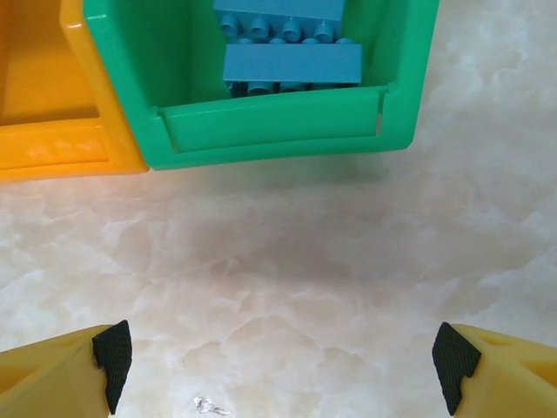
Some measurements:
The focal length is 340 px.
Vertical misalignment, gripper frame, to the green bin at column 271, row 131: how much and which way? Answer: up: 0.040m
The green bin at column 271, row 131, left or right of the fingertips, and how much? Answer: left: 0.004m
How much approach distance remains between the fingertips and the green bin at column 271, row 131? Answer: approximately 0.080m
